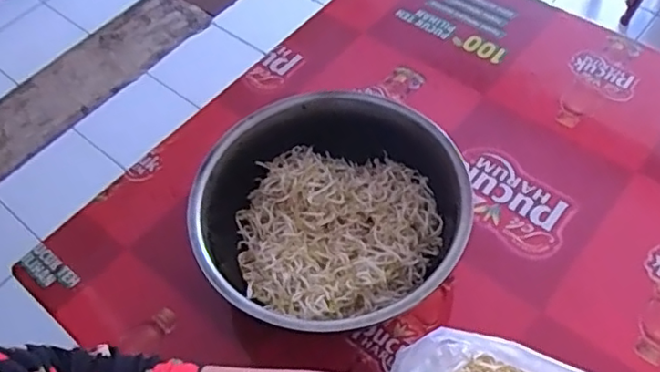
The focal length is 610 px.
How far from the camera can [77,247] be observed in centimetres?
76.2

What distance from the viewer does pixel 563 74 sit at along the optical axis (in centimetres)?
85.4

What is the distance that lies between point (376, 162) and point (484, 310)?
0.719 ft

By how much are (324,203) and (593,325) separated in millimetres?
322

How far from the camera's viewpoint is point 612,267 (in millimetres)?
688

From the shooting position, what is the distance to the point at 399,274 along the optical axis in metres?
0.67

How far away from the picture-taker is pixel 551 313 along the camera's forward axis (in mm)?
660

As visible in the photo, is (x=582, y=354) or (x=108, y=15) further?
(x=108, y=15)

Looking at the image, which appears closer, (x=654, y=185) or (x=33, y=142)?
(x=654, y=185)

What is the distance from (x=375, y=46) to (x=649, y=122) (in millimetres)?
392

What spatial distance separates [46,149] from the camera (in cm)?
183.0

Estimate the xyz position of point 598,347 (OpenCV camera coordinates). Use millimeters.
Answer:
(282, 170, 639)

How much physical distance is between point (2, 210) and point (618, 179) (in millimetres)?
1632

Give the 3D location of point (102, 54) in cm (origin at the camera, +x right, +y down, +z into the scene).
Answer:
(-75.3, -43.6, 201.1)

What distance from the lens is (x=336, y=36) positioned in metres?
0.94

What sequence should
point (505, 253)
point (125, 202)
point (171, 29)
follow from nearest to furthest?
point (505, 253) < point (125, 202) < point (171, 29)

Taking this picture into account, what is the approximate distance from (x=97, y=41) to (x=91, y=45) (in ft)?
0.08

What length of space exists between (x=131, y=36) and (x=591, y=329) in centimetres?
182.1

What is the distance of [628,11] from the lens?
6.312 feet

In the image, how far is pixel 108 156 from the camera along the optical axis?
1.86 meters

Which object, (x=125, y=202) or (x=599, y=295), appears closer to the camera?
(x=599, y=295)

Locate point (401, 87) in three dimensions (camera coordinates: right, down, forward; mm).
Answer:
(103, -142, 870)

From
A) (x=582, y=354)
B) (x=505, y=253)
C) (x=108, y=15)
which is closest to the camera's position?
(x=582, y=354)
